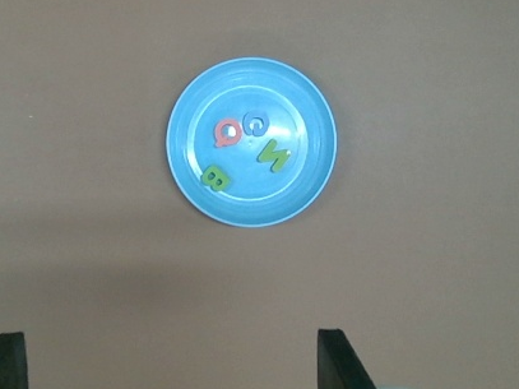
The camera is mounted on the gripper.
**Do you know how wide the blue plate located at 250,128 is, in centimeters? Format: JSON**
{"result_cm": 19.9}

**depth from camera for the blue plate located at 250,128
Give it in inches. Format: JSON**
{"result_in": 23.3}

